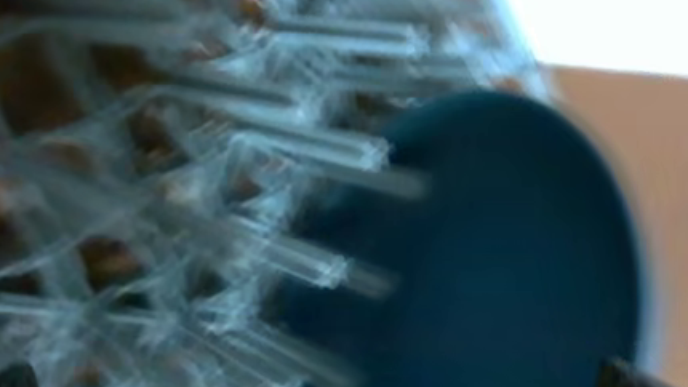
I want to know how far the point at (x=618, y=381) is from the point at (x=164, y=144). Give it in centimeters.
20.3 centimeters
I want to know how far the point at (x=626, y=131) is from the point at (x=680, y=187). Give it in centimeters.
8.7 centimeters
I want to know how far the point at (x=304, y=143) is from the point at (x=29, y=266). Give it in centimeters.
12.8 centimeters
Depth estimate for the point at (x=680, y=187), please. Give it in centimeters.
55.3 centimeters
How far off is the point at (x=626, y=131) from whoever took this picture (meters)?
0.603 meters
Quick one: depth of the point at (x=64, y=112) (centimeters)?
19.7 centimeters
